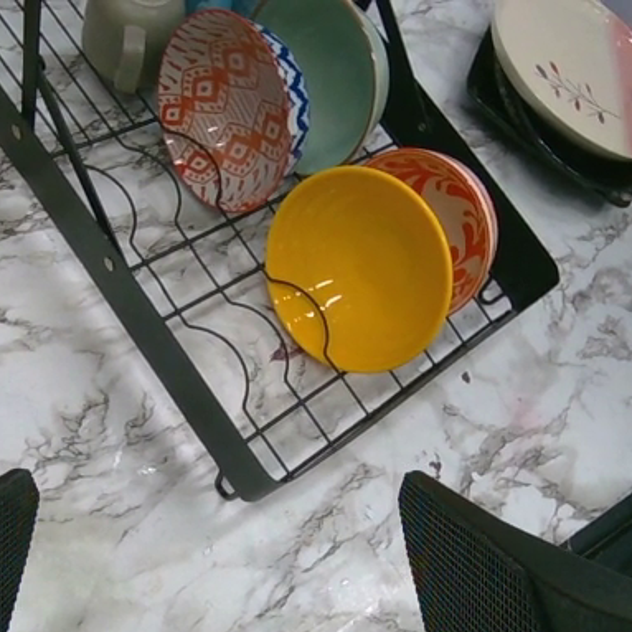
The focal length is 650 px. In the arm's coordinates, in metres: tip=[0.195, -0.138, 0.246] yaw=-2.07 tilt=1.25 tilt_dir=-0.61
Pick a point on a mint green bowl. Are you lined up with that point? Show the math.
Mint green bowl: at (324, 32)
Going straight down, the gripper lands at: (105, 580)
Error right in the picture ~ 0.100 m
Error up in the picture ~ 0.328 m
Picture right, in the arm's axes = (cos(yaw), sin(yaw)) = (cos(-2.07), sin(-2.07)) = (-0.479, -0.878)
Picture up, in the arm's axes = (-sin(yaw), cos(yaw)) = (0.878, -0.479)
Move = error right * picture right + error up * picture up = 0.100 * (-0.479, -0.878) + 0.328 * (0.878, -0.479) = (0.240, -0.245) m
New position = tip + move = (0.195, -0.138) + (0.240, -0.245) = (0.435, -0.383) m
Distance to move = sqrt(0.240**2 + (-0.245)**2) = 0.343 m
Lined up (within 0.02 m)? 0.343 >= 0.02, so no
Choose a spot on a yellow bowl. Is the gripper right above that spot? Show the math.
Yellow bowl: at (357, 246)
Going straight down, the gripper lands at: (105, 580)
Error right in the picture ~ 0.132 m
Error up in the picture ~ 0.197 m
Picture right, in the arm's axes = (cos(yaw), sin(yaw)) = (cos(-2.07), sin(-2.07)) = (-0.479, -0.878)
Picture up, in the arm's axes = (-sin(yaw), cos(yaw)) = (0.878, -0.479)
Move = error right * picture right + error up * picture up = 0.132 * (-0.479, -0.878) + 0.197 * (0.878, -0.479) = (0.110, -0.210) m
New position = tip + move = (0.195, -0.138) + (0.110, -0.210) = (0.305, -0.348) m
Distance to move = sqrt(0.110**2 + (-0.210)**2) = 0.237 m
Lined up (within 0.02 m)? 0.237 >= 0.02, so no
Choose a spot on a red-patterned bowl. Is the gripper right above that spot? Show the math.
Red-patterned bowl: at (436, 177)
Going straight down, the gripper lands at: (105, 580)
Error right in the picture ~ 0.169 m
Error up in the picture ~ 0.230 m
Picture right, in the arm's axes = (cos(yaw), sin(yaw)) = (cos(-2.07), sin(-2.07)) = (-0.479, -0.878)
Picture up, in the arm's axes = (-sin(yaw), cos(yaw)) = (0.878, -0.479)
Move = error right * picture right + error up * picture up = 0.169 * (-0.479, -0.878) + 0.230 * (0.878, -0.479) = (0.121, -0.259) m
New position = tip + move = (0.195, -0.138) + (0.121, -0.259) = (0.316, -0.397) m
Distance to move = sqrt(0.121**2 + (-0.259)**2) = 0.286 m
Lined up (within 0.02 m)? 0.286 >= 0.02, so no
